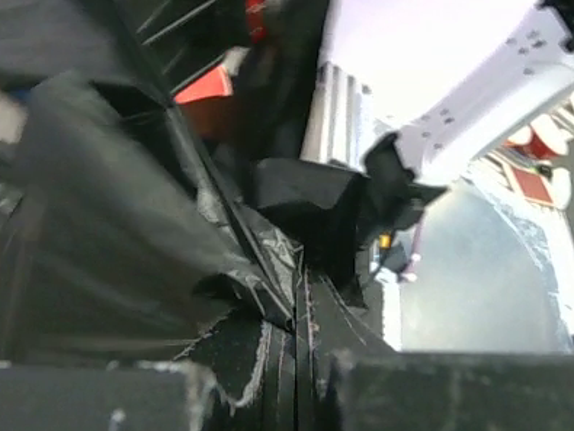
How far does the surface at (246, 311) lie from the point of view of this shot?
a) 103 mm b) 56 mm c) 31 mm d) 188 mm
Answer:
a
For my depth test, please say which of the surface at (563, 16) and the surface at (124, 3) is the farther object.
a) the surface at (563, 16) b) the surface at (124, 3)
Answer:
a
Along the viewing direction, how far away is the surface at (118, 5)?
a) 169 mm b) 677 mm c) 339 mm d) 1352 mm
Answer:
a
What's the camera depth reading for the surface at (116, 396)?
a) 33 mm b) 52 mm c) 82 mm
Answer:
a
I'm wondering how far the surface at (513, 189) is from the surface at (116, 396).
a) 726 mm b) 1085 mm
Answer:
b
